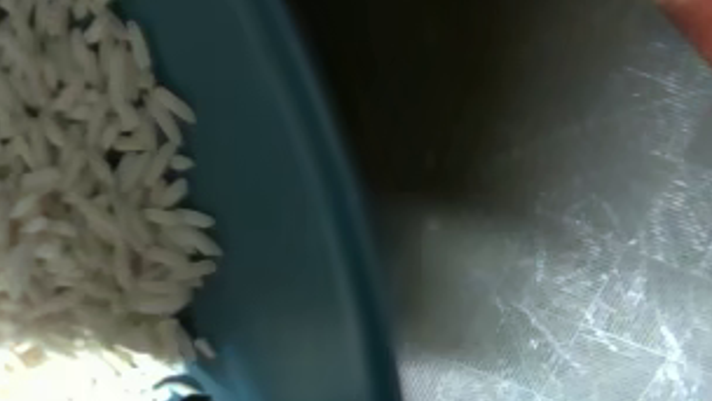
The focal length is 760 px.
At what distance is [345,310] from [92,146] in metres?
0.037

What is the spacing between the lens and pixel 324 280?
0.302ft

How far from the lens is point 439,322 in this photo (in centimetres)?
10.6

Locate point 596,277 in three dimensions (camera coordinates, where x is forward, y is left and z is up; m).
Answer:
(0.102, -0.031, -0.010)

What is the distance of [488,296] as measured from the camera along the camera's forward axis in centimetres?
10.4

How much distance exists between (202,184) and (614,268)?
0.054 m

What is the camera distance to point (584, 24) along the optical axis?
3.53 inches

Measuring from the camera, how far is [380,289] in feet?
0.325

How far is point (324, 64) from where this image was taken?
0.303 ft

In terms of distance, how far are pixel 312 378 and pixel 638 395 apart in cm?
4.6

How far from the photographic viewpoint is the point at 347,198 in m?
0.094

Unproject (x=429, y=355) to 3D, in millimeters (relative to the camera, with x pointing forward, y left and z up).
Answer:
(108, -10, -21)

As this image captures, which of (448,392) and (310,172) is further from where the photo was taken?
(448,392)

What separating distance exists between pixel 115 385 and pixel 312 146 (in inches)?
1.77

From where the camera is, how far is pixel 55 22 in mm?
85

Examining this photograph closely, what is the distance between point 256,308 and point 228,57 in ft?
0.105

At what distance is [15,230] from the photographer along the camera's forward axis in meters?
0.094

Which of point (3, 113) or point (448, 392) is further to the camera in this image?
point (448, 392)

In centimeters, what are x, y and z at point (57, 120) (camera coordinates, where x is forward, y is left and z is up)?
(8.9, 3.6, 1.0)

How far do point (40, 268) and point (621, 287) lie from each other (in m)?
0.075
